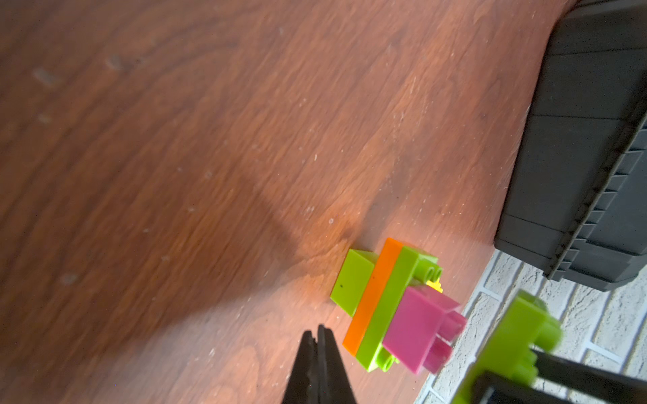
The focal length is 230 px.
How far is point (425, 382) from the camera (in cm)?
54.6
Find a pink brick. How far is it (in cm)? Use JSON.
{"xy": [428, 318], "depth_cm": 10.2}
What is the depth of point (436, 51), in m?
0.130
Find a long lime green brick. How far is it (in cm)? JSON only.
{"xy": [416, 265], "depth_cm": 11.0}
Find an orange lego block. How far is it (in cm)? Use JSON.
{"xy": [387, 258], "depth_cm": 11.7}
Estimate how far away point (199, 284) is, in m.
0.082
